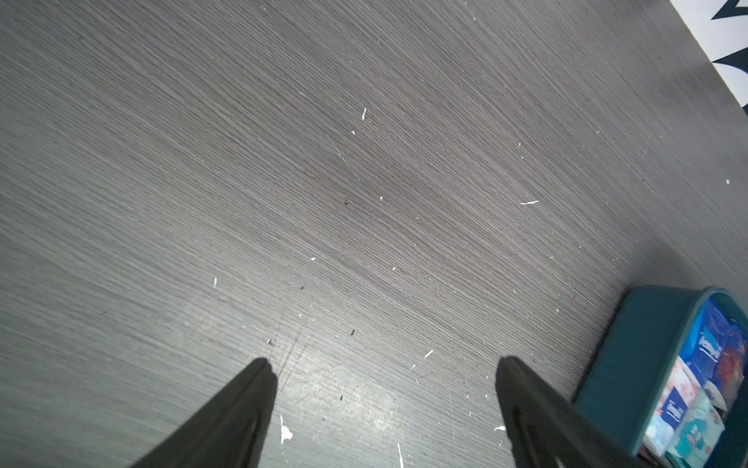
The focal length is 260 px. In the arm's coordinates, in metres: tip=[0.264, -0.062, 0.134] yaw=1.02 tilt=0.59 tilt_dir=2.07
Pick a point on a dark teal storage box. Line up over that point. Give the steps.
Dark teal storage box: at (624, 384)
Where the gripper would land: (333, 297)
Gap right in the image ≈ 0.269 m
Gap up in the image ≈ -0.088 m
Image right, in the arm's axes = (cos(yaw), sin(yaw)) = (cos(1.02), sin(1.02)) = (0.523, 0.852)
Image up, in the arm's axes = (-sin(yaw), cos(yaw)) = (-0.852, 0.523)
Move = gap right × image right + gap up × image up = 0.269 × (0.523, 0.852) + (-0.088) × (-0.852, 0.523) = (0.216, 0.183) m
Target = tip + move = (0.264, -0.062) + (0.216, 0.183) = (0.480, 0.121) m
Distance to move = √(0.216² + 0.183²) = 0.283 m
Lined up to begin with (within 0.02 m)? 0.283 ≥ 0.02, so no
